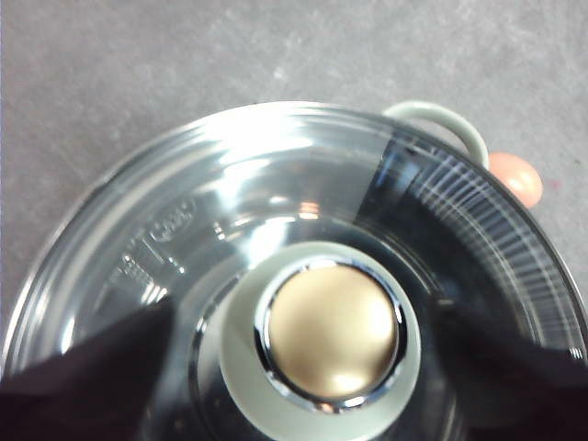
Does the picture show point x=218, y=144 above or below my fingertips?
Above.
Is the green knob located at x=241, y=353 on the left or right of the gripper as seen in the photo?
Left.
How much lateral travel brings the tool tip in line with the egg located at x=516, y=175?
Right 170 mm.
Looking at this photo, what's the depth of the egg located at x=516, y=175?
Roughly 330 mm.
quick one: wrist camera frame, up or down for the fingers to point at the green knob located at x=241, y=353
Down.
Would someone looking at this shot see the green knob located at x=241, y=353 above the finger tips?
No.
